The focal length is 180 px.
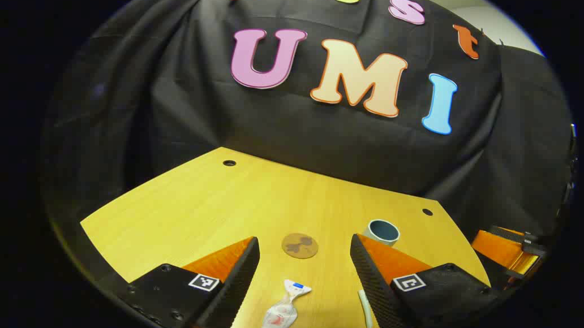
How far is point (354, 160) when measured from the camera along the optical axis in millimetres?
677

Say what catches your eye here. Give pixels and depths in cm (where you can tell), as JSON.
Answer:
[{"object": "round brown coaster", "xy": [300, 246], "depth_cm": 35.4}, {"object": "toothbrush", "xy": [367, 316]}, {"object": "cup", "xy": [383, 231], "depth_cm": 31.8}, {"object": "wooden desktop", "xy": [200, 203], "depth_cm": 40.9}, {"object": "toothpaste", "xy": [283, 311]}]

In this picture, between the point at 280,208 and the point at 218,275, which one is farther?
the point at 280,208

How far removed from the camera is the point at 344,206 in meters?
0.53

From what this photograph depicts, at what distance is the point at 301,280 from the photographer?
0.876 feet

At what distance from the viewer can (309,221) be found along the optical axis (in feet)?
1.44

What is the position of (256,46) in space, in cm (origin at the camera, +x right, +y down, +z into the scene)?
(-15.0, -51.8, 55.5)

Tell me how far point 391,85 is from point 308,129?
369 mm

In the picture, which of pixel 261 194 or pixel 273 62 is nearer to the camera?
pixel 261 194

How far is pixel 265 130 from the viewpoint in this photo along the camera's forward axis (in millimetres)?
708

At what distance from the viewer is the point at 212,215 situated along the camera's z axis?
0.39 metres

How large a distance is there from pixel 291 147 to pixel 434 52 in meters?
0.76

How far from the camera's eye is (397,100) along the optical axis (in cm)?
53.8

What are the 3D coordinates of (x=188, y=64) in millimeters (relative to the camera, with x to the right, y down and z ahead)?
(-483, -505, 600)

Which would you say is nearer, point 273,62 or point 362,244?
point 362,244

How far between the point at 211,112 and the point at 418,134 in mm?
867

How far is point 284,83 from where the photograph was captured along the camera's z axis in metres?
0.61

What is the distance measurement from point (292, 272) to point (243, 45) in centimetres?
83.6
